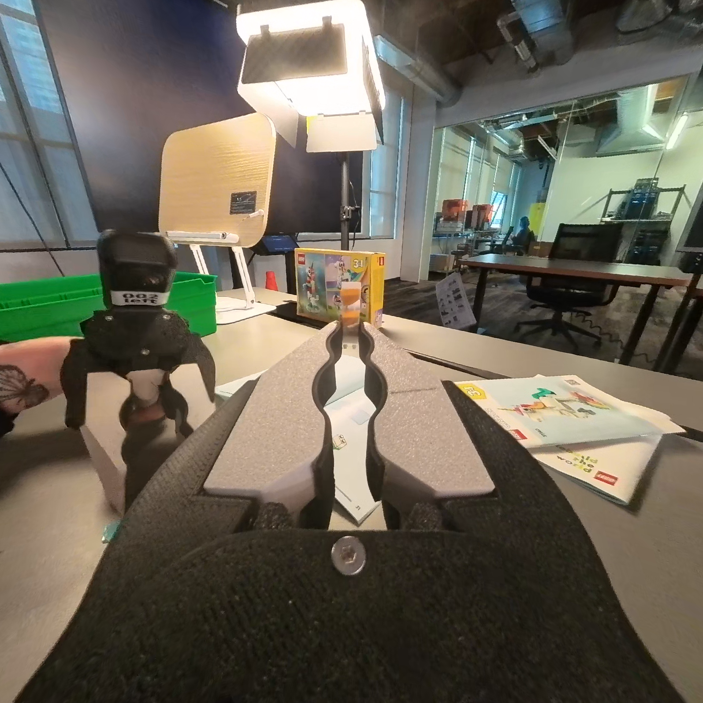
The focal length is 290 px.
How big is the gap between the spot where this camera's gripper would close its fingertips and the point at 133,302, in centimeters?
20.8

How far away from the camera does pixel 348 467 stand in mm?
234

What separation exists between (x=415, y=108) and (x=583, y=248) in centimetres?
380.3

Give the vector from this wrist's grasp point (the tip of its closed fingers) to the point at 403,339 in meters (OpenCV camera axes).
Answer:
(0.093, -0.008, 0.372)

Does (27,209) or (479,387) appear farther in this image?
(27,209)

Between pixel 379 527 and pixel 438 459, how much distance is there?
15.9 cm

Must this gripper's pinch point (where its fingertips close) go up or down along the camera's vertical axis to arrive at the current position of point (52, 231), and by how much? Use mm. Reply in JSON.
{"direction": "up", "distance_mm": 867}

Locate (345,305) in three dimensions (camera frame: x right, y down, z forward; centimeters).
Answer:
(-0.3, -1.9, 12.2)

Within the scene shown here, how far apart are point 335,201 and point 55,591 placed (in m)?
2.30

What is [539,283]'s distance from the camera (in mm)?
2668

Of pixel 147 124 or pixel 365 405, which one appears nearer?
pixel 365 405

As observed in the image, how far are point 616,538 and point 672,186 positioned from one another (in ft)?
21.39

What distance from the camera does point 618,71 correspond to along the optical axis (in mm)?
3282

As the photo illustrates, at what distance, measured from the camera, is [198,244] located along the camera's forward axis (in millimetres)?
641

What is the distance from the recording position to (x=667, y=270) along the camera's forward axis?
1848mm

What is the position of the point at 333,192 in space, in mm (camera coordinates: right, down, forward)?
(-128, -1125, 2080)

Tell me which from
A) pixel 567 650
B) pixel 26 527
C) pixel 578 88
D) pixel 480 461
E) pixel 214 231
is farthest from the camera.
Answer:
pixel 578 88

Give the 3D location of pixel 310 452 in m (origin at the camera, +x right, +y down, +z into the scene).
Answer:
(-0.010, 0.025, 0.072)

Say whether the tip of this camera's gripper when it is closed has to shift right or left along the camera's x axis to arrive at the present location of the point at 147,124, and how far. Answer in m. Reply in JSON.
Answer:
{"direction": "left", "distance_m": 0.881}

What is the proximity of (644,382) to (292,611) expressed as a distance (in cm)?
51.7

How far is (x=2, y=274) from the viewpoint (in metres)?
2.02

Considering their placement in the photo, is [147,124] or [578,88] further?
[578,88]

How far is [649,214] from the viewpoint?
175.39 inches

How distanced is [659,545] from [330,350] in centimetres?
24.5

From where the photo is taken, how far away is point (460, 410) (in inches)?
3.32

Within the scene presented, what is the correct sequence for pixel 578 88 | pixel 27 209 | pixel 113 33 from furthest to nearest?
pixel 578 88, pixel 27 209, pixel 113 33

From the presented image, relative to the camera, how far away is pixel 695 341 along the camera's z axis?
2.76 meters
